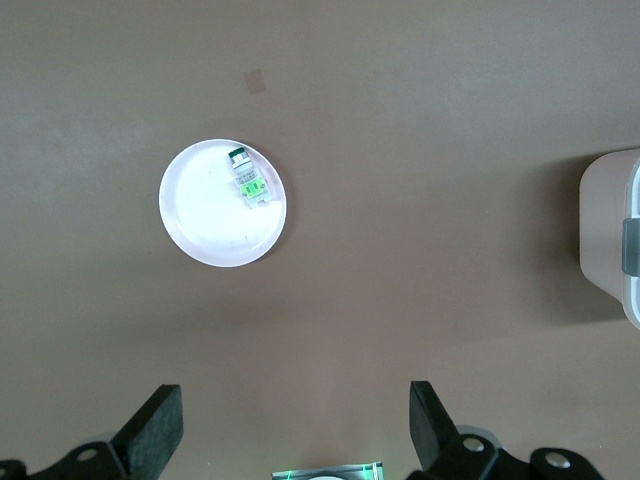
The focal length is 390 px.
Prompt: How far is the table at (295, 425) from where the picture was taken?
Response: 25.8 in.

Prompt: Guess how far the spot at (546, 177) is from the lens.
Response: 21.8 in.

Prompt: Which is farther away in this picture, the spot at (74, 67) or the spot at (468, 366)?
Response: The spot at (468, 366).

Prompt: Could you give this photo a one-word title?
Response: Tabletop

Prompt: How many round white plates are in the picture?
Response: Just one

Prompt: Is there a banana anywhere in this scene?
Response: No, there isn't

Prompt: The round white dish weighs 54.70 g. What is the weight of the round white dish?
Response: The round white dish weighs 54.70 g.

